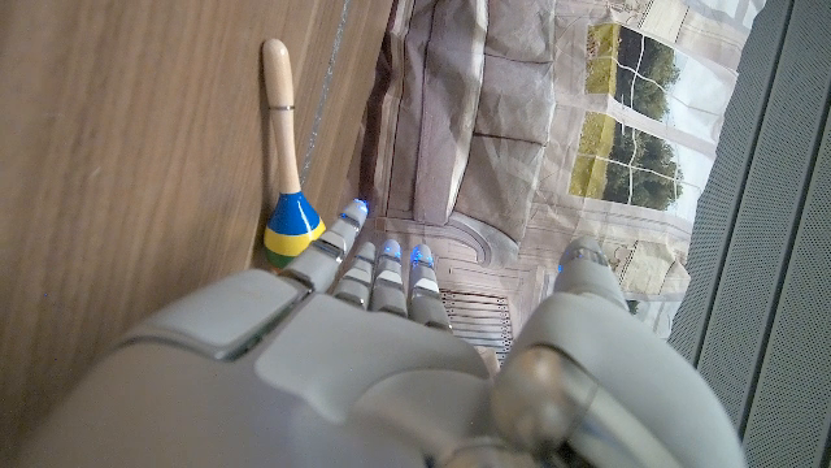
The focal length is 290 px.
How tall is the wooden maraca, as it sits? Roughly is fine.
about 4 cm

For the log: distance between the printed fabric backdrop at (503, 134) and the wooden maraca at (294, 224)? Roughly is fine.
about 48 cm

